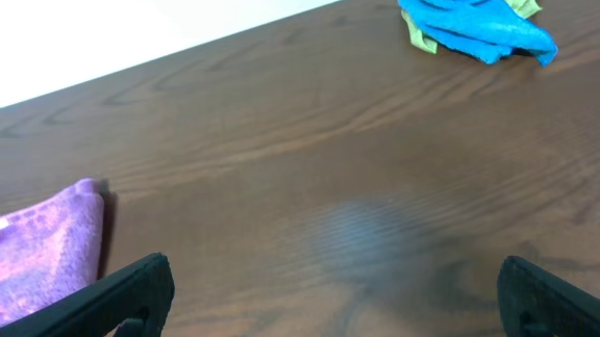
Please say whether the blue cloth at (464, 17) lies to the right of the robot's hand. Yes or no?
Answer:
Yes.
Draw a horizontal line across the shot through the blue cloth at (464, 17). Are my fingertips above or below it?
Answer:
The fingertips appear below the blue cloth at (464, 17) in the shot.
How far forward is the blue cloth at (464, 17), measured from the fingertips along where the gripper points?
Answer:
393mm along the approach axis.
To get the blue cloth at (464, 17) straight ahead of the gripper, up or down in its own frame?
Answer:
It's up in the gripper's frame.
